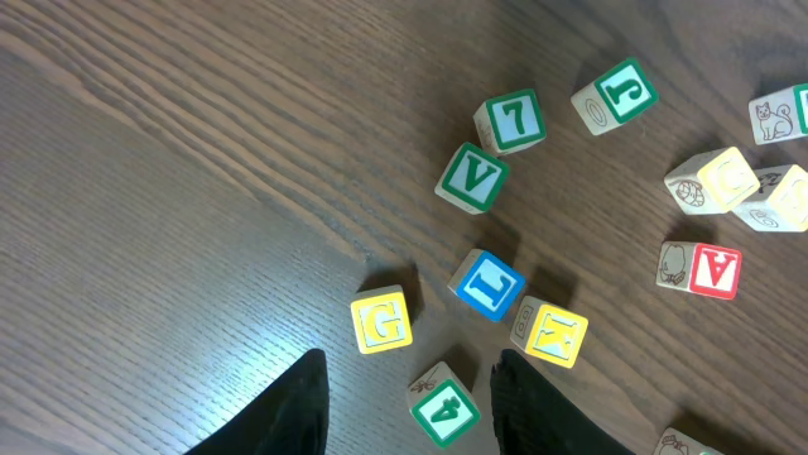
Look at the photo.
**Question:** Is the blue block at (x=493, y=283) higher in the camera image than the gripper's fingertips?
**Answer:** yes

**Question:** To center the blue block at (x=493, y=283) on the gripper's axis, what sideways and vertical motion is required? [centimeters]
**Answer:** 5 centimeters to the right / 6 centimeters down

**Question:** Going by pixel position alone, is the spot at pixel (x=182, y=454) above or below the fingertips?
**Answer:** below

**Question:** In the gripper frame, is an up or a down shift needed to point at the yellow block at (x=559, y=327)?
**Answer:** down

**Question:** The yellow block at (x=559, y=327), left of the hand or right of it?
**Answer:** right

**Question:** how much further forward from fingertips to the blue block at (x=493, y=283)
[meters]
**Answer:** about 0.12 meters

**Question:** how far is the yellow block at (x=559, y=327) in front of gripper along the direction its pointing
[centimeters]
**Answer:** about 11 centimeters

